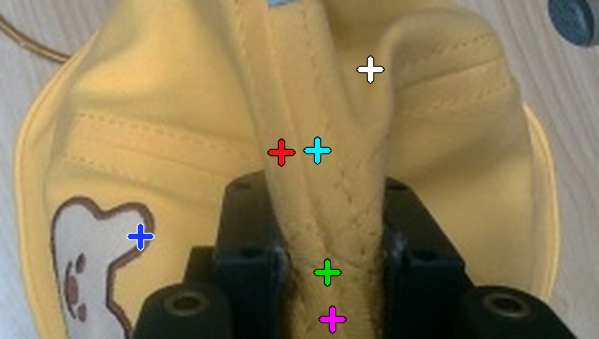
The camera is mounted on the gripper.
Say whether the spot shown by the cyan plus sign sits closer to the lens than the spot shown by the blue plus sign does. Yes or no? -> yes
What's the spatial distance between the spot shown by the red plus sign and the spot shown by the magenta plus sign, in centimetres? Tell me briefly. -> About 2.7 centimeters apart.
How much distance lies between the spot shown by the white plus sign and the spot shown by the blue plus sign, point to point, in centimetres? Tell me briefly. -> Estimated: 5.8 centimeters.
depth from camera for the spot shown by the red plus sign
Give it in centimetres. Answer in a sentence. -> It's roughly 8.7 centimeters from the lens.
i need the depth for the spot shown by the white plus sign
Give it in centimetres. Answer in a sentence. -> The depth is 10.2 centimeters.
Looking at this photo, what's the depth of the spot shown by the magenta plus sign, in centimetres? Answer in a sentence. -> The spot shown by the magenta plus sign sits about 8.4 centimeters away.
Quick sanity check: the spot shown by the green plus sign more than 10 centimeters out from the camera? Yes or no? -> no
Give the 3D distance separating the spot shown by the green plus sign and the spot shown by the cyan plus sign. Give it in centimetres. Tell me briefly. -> ~1.9 centimeters
